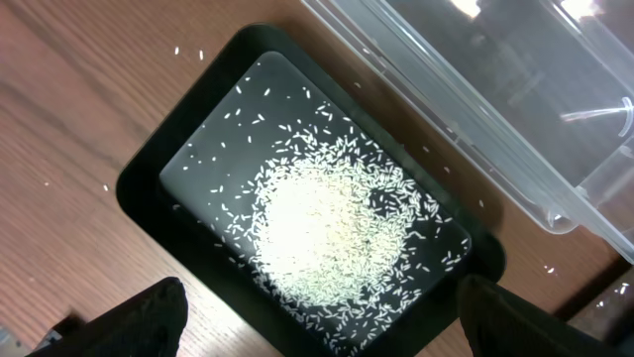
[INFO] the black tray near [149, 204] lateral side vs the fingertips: Left.
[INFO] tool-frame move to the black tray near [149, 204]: Left by 14.6 cm, down by 6.8 cm, forward by 16.6 cm.
